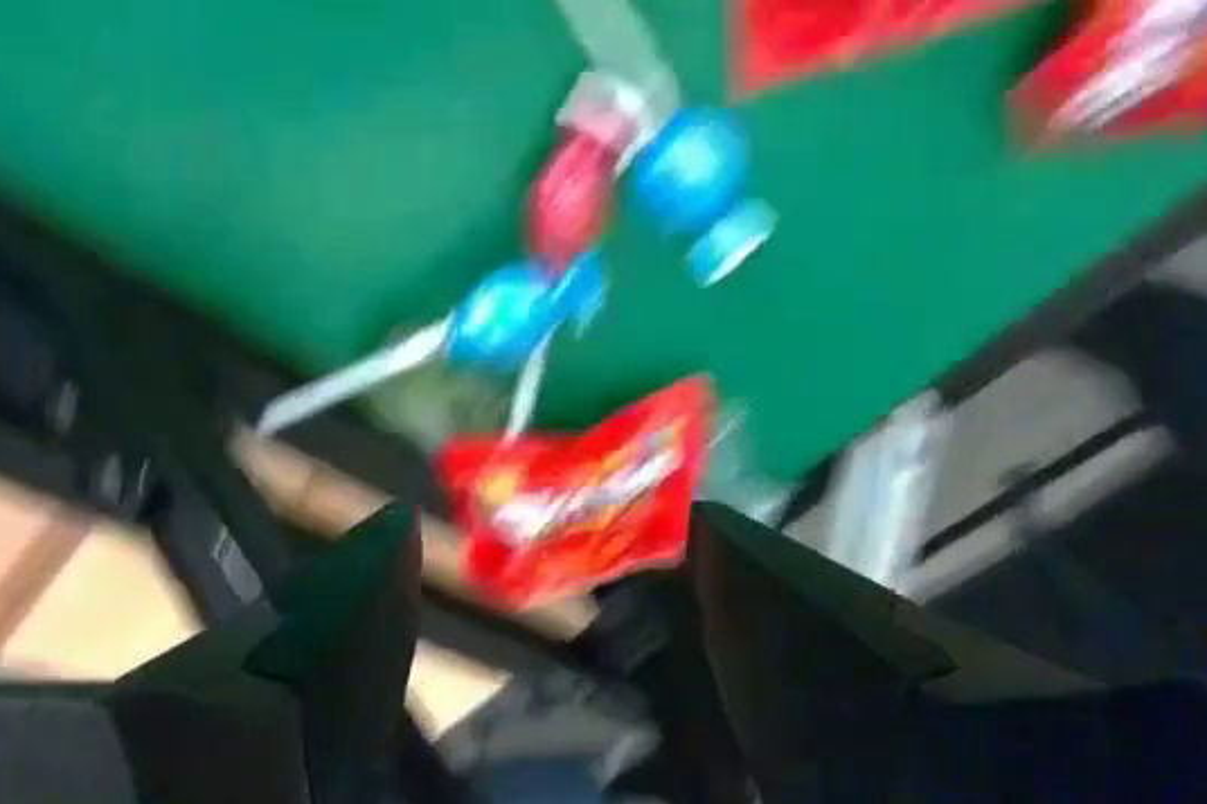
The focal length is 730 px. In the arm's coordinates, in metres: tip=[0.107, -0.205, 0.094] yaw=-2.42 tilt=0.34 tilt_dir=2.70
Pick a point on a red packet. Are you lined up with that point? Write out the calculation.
Red packet: pixel (570, 503)
Spot straight below the gripper: (490, 271)
Gap right in the image ≈ 0.021 m
Gap up in the image ≈ -0.069 m
Image right, in the arm's axes = (cos(yaw), sin(yaw)) = (cos(-2.42), sin(-2.42)) = (-0.751, -0.661)
Image up, in the arm's axes = (-sin(yaw), cos(yaw)) = (0.661, -0.751)
Move = gap right × image right + gap up × image up = 0.021 × (-0.751, -0.661) + (-0.069) × (0.661, -0.751) = (-0.061, 0.038) m
New position = tip + move = (0.107, -0.205) + (-0.061, 0.038) = (0.046, -0.167) m
Length of the move = √((-0.061)² + 0.038²) = 0.072 m
Lined up (within 0.02 m)? 0.072 ≥ 0.02, so no
